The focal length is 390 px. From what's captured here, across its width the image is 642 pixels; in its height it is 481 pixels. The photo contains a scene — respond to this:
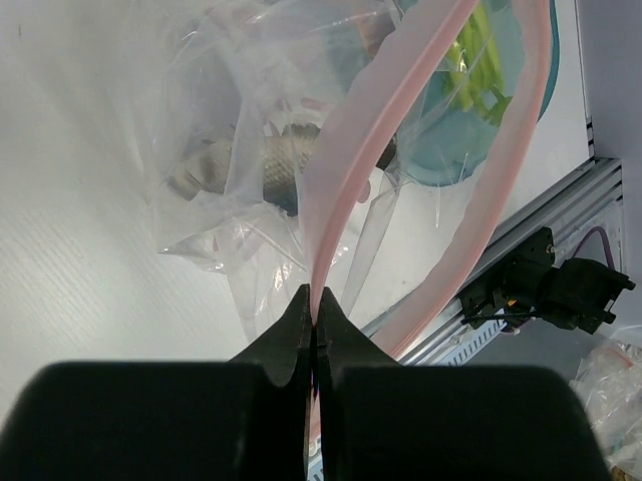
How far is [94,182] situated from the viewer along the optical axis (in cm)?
31.5

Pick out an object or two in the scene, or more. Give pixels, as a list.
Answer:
- pink zipper (351,170)

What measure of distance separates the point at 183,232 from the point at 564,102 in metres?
0.575

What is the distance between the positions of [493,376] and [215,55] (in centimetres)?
36.8

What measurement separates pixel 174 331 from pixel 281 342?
31.7 centimetres

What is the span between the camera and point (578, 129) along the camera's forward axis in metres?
0.612

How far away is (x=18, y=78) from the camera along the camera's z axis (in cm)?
27.8

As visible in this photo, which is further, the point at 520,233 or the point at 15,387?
the point at 520,233

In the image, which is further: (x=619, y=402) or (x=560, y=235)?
(x=619, y=402)

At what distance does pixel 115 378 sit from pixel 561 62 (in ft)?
2.272

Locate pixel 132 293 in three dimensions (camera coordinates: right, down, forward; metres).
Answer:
(-0.169, 0.044, 0.347)

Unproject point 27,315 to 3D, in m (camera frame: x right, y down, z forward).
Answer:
(-0.238, 0.057, 0.312)

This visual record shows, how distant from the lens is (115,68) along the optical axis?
30.4cm

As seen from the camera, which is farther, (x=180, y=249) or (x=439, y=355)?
(x=439, y=355)

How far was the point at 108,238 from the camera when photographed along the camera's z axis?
32.9 cm

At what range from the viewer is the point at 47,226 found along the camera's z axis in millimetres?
306

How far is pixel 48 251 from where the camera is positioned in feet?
1.015

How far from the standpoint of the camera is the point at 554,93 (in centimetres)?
56.4
